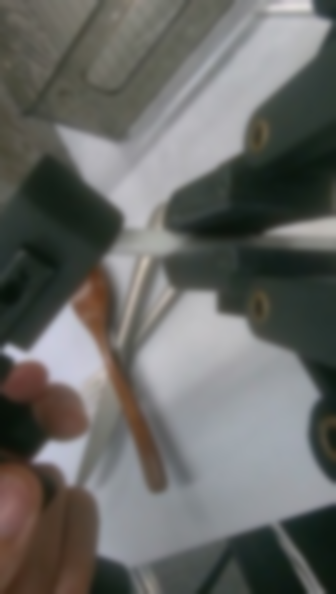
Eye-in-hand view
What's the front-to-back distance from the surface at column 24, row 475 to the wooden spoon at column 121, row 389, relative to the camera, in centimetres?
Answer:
16.1 centimeters
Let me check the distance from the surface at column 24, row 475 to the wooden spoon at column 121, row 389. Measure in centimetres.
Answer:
16.2 centimeters
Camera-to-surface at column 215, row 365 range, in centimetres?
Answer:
25.0 centimeters
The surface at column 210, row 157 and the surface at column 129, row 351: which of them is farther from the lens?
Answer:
the surface at column 129, row 351
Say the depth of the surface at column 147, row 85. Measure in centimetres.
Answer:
24.0 centimeters
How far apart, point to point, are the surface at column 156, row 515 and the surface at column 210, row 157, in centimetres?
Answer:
25.0 centimeters
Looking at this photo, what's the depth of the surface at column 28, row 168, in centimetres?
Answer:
25.8 centimeters
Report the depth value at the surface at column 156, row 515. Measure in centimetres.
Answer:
28.8 centimeters
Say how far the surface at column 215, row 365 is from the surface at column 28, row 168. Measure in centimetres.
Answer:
17.9 centimeters
